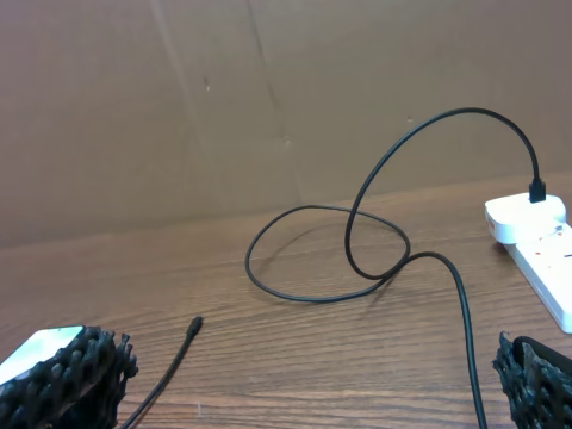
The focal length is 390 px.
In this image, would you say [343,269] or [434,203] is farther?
[434,203]

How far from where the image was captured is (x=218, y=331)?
1.356ft

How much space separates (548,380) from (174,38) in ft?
2.084

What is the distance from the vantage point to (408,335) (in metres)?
0.334

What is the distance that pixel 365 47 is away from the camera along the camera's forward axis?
1.732 ft

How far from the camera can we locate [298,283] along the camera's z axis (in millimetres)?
455

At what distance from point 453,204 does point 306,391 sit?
33.8cm

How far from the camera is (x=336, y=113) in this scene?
1.903ft

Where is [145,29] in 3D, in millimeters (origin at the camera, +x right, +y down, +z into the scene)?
(-208, -278, 596)

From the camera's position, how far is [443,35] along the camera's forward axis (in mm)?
496

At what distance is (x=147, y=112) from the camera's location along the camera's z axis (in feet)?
2.168

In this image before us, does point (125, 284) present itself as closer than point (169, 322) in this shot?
No

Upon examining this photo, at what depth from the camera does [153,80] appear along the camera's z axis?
2.070ft

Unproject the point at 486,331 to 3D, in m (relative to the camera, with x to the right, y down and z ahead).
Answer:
(0.169, 0.099, 0.311)

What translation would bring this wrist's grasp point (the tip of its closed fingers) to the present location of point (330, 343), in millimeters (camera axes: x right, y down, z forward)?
(33, 84, 258)

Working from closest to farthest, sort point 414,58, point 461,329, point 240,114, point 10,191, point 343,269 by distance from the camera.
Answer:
point 461,329
point 343,269
point 414,58
point 240,114
point 10,191

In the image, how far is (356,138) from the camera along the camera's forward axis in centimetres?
58.9

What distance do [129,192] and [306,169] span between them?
0.346m

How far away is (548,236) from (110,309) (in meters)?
0.518

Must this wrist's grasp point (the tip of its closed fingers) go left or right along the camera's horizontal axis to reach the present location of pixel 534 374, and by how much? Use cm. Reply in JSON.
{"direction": "right", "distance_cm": 4.5}

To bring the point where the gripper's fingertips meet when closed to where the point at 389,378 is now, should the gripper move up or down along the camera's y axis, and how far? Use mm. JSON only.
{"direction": "down", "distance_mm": 95}

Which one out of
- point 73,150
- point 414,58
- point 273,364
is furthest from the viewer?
point 73,150

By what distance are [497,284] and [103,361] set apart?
0.366m

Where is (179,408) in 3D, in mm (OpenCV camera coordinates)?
(-89, 164, 336)

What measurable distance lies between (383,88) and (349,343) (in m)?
0.369

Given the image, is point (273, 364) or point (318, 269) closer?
point (273, 364)

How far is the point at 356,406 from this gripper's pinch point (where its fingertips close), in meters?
0.225
